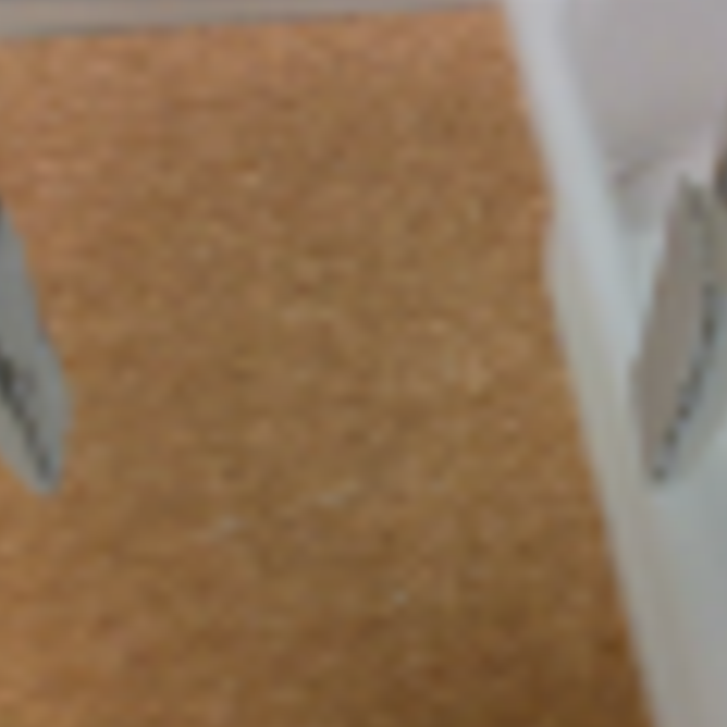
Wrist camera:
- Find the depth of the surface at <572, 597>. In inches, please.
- 14.1 inches
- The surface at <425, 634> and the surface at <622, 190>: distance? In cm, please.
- 17.6 centimeters
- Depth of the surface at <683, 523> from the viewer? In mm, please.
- 264 millimeters
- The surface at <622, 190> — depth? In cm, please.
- 44.2 centimeters
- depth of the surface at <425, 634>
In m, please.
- 0.352 meters
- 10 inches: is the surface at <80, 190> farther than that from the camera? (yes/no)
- yes
